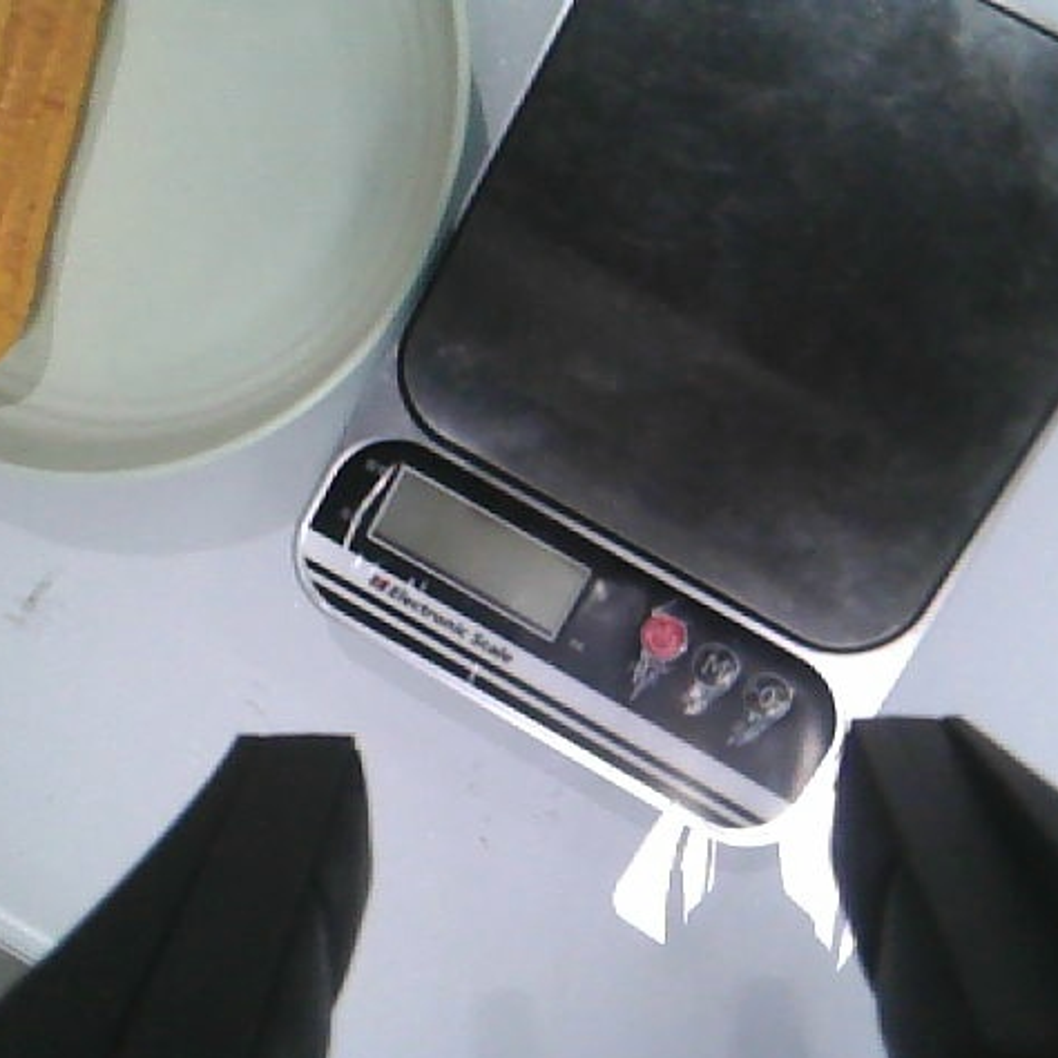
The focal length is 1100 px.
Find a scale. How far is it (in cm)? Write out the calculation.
Location: (786, 266)
Opposite edges: (477, 193), (995, 499)
Apparent size = √((995 − 477)² + (499 − 193)²) = 602 px
True size ≈ 13.4 cm
Distance = focal length × true size ÷ apparent size = 1100 × 13.4 ÷ 602 = 24.5 cm
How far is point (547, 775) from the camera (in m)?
0.297
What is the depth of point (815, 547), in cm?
24.8
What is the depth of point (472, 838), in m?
0.300
